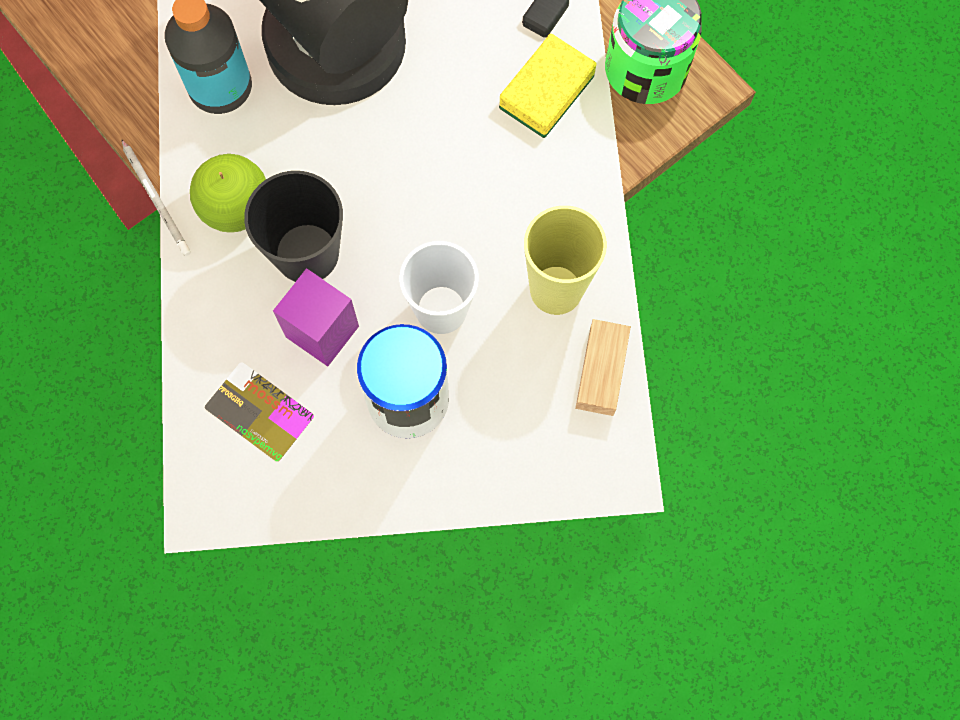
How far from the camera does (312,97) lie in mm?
1177

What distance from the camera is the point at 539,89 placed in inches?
45.96

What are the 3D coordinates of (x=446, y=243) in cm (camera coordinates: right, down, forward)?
(-2.9, -10.1, 105.9)

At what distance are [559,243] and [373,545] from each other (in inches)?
40.52

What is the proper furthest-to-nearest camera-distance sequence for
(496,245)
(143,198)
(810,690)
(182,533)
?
1. (143,198)
2. (810,690)
3. (496,245)
4. (182,533)

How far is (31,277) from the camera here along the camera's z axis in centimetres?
213.7

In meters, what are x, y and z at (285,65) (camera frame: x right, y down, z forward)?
(-0.185, -0.280, 1.163)

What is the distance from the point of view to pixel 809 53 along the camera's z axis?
227.1 centimetres

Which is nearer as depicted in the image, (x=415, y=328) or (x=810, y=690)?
(x=415, y=328)

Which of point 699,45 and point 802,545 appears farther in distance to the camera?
point 802,545

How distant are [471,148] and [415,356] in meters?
0.269

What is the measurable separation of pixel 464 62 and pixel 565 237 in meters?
0.238

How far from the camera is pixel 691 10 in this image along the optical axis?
3.644 feet

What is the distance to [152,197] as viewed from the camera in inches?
45.44

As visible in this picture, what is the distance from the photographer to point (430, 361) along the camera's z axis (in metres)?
1.003

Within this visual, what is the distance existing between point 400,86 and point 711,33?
124.6 cm

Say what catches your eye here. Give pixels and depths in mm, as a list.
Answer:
- bottle [208,56]: 1095 mm
- cup [439,285]: 1131 mm

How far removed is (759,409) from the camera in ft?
6.817
